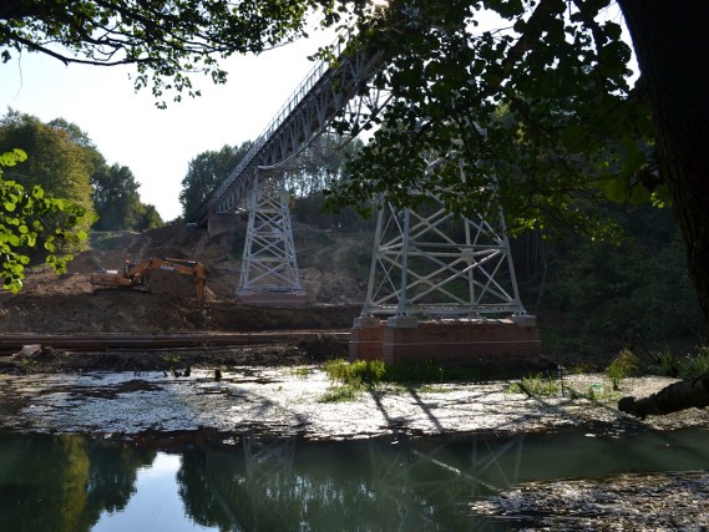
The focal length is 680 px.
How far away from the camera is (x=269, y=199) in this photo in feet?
122

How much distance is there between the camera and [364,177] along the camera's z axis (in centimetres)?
560

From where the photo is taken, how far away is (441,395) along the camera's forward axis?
13151mm

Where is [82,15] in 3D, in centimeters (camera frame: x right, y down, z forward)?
(-222, -204, 551)

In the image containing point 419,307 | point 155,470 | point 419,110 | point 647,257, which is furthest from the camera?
point 647,257

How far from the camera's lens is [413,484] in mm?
7117

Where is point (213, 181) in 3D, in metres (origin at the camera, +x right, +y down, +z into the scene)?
(-16.38, -9.86, 78.96)

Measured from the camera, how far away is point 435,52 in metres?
4.90

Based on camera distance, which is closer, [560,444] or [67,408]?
[560,444]

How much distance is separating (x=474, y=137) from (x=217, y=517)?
4055 mm

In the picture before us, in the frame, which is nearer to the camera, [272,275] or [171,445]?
[171,445]

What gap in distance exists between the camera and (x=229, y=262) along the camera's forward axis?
51.3 m

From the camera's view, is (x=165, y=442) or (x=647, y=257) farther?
(x=647, y=257)

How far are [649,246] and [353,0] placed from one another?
2751cm

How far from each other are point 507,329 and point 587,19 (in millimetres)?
14592

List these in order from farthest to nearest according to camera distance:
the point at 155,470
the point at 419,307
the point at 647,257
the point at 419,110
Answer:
the point at 647,257, the point at 419,307, the point at 155,470, the point at 419,110

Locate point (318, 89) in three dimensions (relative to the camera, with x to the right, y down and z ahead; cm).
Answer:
(-123, -603, 2323)

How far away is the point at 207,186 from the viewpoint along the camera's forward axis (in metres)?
78.7

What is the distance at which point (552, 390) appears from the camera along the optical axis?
1329 centimetres

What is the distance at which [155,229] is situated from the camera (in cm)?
6719

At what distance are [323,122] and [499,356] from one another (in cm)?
1070

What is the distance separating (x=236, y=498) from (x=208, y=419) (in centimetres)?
396

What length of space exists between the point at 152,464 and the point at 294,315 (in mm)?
24570
